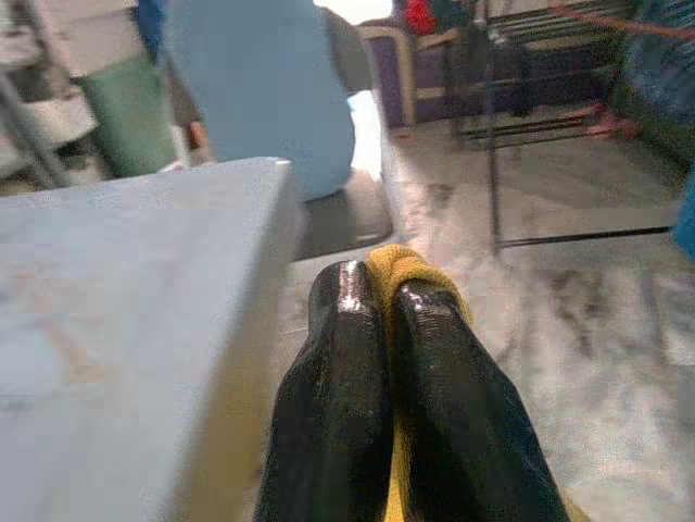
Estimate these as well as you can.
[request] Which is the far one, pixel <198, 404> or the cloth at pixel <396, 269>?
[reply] Pixel <198, 404>.
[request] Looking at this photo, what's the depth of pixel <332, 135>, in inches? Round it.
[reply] 34 in.
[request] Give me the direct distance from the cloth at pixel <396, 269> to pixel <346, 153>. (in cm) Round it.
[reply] 81 cm.
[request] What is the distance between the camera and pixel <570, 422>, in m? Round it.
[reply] 0.86 m.
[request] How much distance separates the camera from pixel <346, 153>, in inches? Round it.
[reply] 34 in.
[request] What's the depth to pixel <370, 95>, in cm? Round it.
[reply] 89 cm.
